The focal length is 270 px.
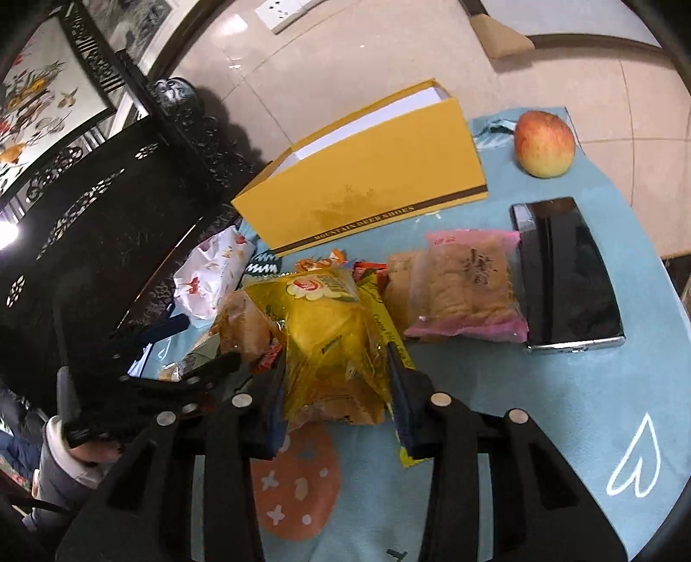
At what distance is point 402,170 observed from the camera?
26.1 cm

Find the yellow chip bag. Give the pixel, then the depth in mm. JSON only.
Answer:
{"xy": [333, 333], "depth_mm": 128}

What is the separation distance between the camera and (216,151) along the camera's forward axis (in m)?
0.529

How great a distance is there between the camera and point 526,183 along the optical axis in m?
0.235

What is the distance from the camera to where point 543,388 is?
113mm

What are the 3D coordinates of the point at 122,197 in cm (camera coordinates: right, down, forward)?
(-46.9, -18.1, 39.8)

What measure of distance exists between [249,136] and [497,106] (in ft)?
1.870

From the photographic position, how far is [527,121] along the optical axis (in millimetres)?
192

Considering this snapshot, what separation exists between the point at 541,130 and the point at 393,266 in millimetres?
218

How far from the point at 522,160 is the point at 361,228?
0.220m

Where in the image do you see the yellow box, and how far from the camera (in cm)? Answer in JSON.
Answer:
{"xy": [367, 182], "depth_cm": 28.2}

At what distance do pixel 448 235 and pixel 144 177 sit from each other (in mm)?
623

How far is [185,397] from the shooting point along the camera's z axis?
143 millimetres

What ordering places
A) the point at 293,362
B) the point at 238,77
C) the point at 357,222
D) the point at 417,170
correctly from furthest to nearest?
the point at 238,77 → the point at 357,222 → the point at 417,170 → the point at 293,362

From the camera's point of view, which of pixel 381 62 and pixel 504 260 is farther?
pixel 381 62

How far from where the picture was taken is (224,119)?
0.538m

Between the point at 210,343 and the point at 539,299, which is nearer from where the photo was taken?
the point at 539,299

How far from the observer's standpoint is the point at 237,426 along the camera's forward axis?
63mm

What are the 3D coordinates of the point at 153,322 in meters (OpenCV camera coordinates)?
(-0.360, 0.076, 0.410)
